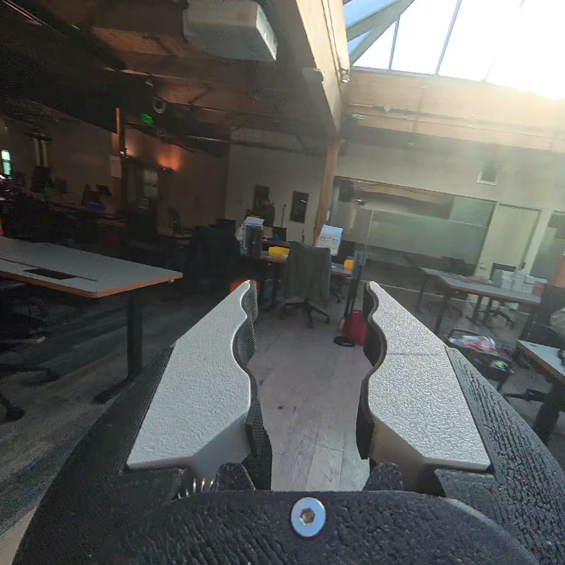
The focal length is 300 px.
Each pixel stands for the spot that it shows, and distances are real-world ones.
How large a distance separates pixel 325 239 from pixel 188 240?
1821 millimetres

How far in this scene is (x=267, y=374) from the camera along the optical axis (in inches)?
95.32

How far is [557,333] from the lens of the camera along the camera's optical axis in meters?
1.991

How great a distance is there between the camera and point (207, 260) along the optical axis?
12.553ft

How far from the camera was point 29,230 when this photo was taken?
3116 mm

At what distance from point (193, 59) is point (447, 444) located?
6415mm

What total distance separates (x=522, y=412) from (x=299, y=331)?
2274 millimetres

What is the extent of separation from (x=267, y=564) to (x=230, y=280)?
3855 millimetres

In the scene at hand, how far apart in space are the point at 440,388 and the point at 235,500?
55 mm

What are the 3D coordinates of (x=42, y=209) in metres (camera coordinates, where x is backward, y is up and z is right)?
(-3.120, 0.649, -2.230)

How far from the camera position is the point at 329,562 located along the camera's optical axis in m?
0.040

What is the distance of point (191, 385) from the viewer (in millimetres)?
80

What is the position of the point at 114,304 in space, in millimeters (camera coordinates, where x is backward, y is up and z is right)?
(-3510, -284, -1839)

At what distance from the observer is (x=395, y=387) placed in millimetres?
74

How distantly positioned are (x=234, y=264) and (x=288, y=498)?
3.796 m

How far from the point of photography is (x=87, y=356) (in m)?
2.381

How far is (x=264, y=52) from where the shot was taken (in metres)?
2.898

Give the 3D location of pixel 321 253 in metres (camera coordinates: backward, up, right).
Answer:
(-3.485, 0.306, 0.476)
